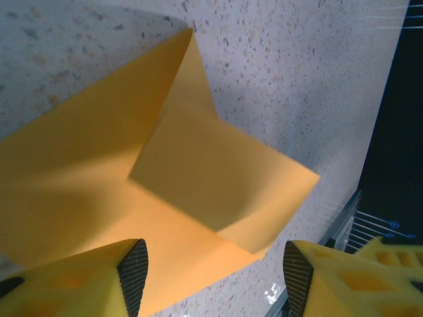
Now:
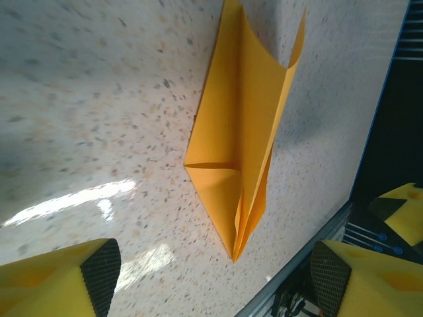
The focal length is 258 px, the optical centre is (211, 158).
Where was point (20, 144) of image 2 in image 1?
out of view
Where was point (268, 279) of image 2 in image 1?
[273, 301]
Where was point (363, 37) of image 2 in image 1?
[370, 13]
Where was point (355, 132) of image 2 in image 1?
[362, 121]
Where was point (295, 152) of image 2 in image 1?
hidden
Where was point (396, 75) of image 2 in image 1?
[407, 48]
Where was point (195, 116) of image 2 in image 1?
hidden
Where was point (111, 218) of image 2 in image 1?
out of view
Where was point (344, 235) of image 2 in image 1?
[353, 224]
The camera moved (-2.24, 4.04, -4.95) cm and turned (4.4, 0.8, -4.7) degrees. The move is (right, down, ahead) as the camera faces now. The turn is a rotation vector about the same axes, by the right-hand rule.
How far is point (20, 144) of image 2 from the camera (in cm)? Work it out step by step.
In image 1: out of view, so can't triangulate
Estimated depth ≈ 9.3 cm
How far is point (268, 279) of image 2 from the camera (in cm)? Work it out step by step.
In image 1: (273, 301)
Lens distortion: small
With the camera's turn undone = (273, 301) rotated by (-4.4, -0.8, 4.7) degrees = (259, 332)
Shift in y = 332 − 279 = 53 px
Pixels from centre = 332 − 158 = 174 px
Depth = (focal length × move down − pixels from centre × move ahead) / shift = (258 × 4.04 − 174 × (-4.95)) / 53 = (1042.32 − (-861.3)) / 53 = 1903.62 / 53 = 35.9 cm
